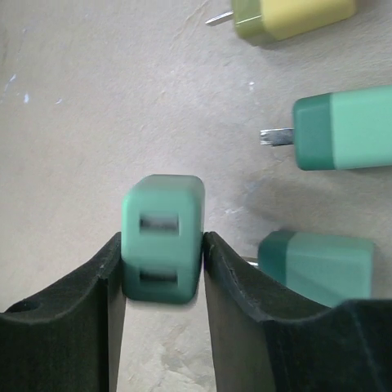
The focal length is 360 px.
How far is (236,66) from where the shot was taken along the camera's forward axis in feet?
0.591

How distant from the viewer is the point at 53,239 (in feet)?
0.891

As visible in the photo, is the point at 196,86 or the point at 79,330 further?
the point at 196,86

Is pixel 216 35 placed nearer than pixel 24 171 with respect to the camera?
Yes

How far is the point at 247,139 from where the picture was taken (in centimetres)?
18.3

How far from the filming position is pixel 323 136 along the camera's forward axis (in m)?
0.125

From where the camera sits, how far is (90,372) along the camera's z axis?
74 millimetres

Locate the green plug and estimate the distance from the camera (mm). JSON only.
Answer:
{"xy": [161, 217], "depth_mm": 117}

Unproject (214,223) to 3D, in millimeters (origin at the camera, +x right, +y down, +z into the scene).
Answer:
(10, 15, 200)

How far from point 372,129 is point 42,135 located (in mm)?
223

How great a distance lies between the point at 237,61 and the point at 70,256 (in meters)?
0.184

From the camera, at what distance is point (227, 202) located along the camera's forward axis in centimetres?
19.4

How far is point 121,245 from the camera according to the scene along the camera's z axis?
119 mm

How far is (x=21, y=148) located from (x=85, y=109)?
79 millimetres

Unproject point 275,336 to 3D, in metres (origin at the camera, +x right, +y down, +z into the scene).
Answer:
(0.011, 0.019, 0.048)

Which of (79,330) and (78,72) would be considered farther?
(78,72)

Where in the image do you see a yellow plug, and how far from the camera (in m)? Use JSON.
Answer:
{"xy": [293, 16], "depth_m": 0.141}

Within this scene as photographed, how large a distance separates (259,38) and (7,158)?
228mm

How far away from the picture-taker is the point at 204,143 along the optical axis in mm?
195
